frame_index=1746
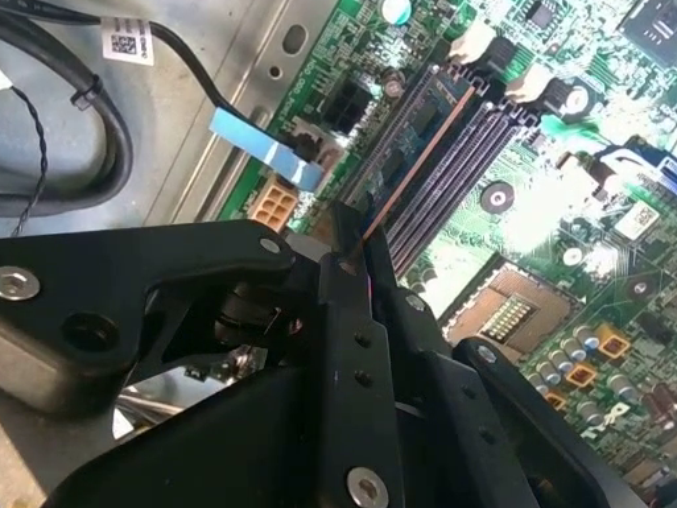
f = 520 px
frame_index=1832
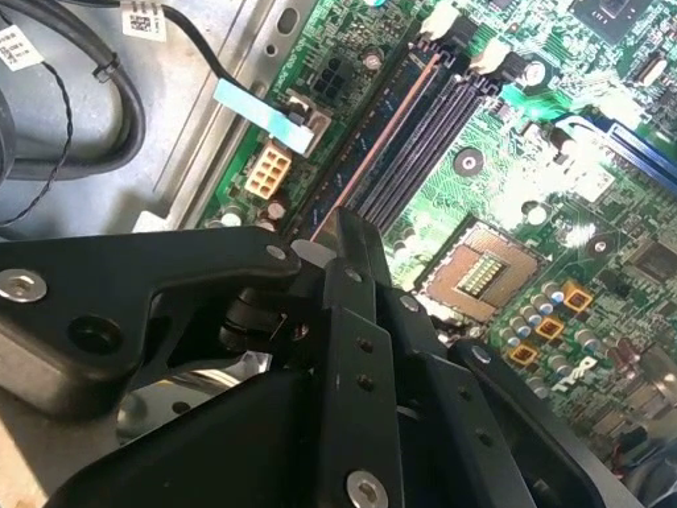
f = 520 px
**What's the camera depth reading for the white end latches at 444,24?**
16.2 cm, roughly.

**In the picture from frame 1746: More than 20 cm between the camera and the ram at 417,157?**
no

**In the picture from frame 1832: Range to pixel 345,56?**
Around 18.1 cm.

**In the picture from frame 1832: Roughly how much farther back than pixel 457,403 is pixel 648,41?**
9.8 cm.

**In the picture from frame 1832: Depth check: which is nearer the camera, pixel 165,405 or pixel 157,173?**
Pixel 157,173 is closest.

